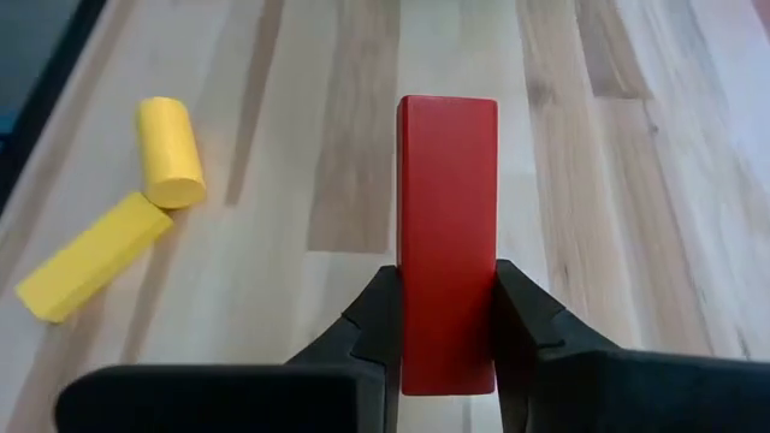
Find which of the yellow block at (76, 272) and the small red rectangular block at (448, 125) lies farther from the camera. the yellow block
What is the maximum extent of the small red rectangular block at (448, 125)? roughly 0.075 m
the small red rectangular block at (448, 125), width roughly 0.024 m
Quick one: is the yellow block at (76, 272) under 0.01 m wide? (yes/no) no
what's the real distance the yellow block at (76, 272) to the small red rectangular block at (448, 125) roughly 0.209 m
